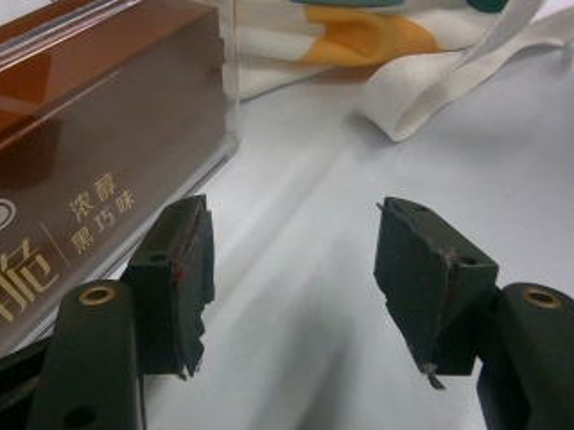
What depth would a depth sensor at the camera report for the long brown Oreo box at (13,180)? Answer in inches. Number only. 3.3
Which is the closer of the two, pixel (182,142) or pixel (316,51)? pixel (182,142)
Please estimate how far the long brown Oreo box at (13,180) lies from the crumpled white tote bag at (417,72). Answer in inches. Number only. 5.1
does the camera sit more than 4 in from the crumpled white tote bag at (417,72) Yes
